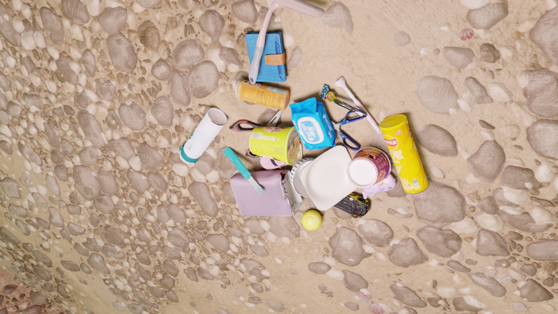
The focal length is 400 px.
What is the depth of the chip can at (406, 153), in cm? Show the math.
Opposite edges: (390, 115), (416, 193)
Physical size parallel to the image plane ≈ 21.7 cm
Size in the image = √((416 - 390)² + (193 - 115)²) = 82 px
Depth = focal length × physical size / size in the image = 400 × 21.7 / 82 = 105.9 cm
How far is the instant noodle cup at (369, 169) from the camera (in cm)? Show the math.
Opposite edges: (347, 168), (391, 168)
Physical size parallel to the image plane ≈ 11.9 cm
Size in the image = 391 - 347 = 44 px
Depth = focal length × physical size / size in the image = 400 × 11.9 / 44 = 108.2 cm
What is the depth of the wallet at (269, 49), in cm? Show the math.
Opposite edges: (268, 31), (267, 82)
Physical size parallel to the image plane ≈ 13.5 cm
Size in the image = √((268 - 267)² + (82 - 31)²) = 51 px
Depth = focal length × physical size / size in the image = 400 × 13.5 / 51 = 105.9 cm
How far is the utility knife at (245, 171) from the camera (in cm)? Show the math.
Opposite edges: (225, 148), (262, 193)
Physical size parallel to the image plane ≈ 18.4 cm
Size in the image = √((262 - 225)² + (193 - 148)²) = 58 px
Depth = focal length × physical size / size in the image = 400 × 18.4 / 58 = 126.9 cm
